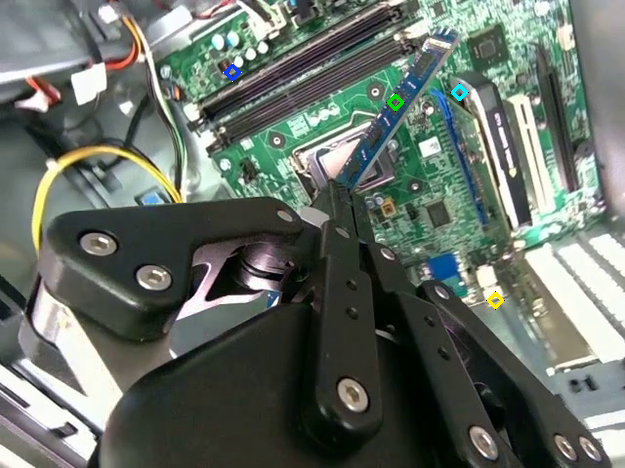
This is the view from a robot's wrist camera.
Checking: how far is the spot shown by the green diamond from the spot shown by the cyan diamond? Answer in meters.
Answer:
0.06
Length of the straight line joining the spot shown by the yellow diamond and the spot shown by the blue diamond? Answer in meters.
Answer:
0.24
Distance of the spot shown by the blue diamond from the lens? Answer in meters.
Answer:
0.25
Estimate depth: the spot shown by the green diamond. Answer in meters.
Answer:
0.18
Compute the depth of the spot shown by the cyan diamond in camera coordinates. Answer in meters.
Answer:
0.21
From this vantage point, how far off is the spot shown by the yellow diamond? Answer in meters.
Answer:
0.28
